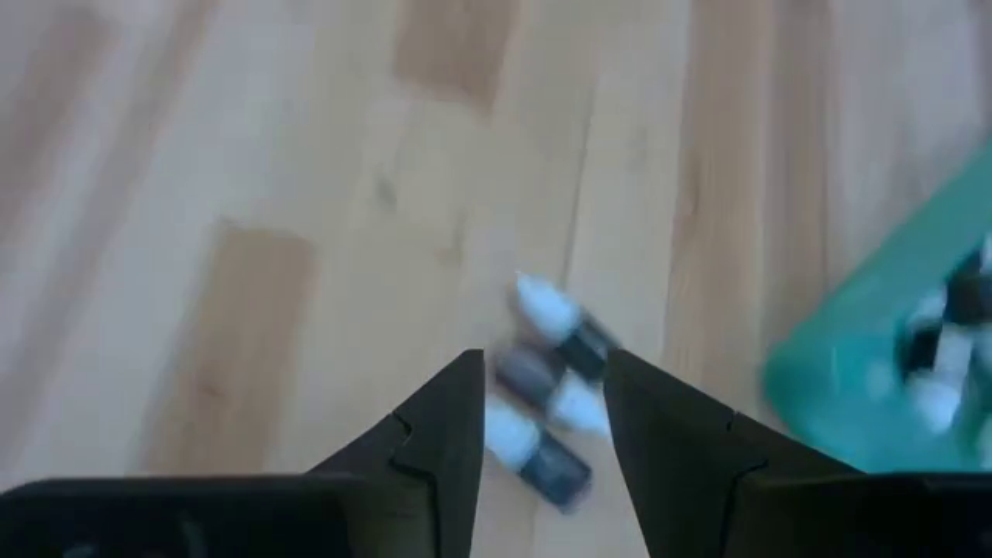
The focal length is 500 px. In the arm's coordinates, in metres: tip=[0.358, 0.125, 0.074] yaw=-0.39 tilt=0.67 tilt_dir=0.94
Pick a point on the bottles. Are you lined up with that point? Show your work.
Bottles: pixel (543, 388)
Going straight down, the gripper lands at: (482, 393)
Gap right in the picture ≈ 0.019 m
Gap up in the picture ≈ 0.000 m
Picture right, in the arm's axes = (cos(yaw), sin(yaw)) = (cos(-0.39), sin(-0.39)) = (0.925, -0.380)
Picture up, in the arm's axes = (-sin(yaw), cos(yaw)) = (0.380, 0.925)
Move = gap right × picture right + gap up × picture up = 0.019 × (0.925, -0.380) + 0.000 × (0.380, 0.925) = (0.018, -0.007) m
Goal = tip + move = (0.358, 0.125) + (0.018, -0.007) = (0.376, 0.118) m
Distance to move = √(0.018² + (-0.007)²) = 0.019 m
Lined up (within 0.02 m)? 0.019 < 0.02, so yes
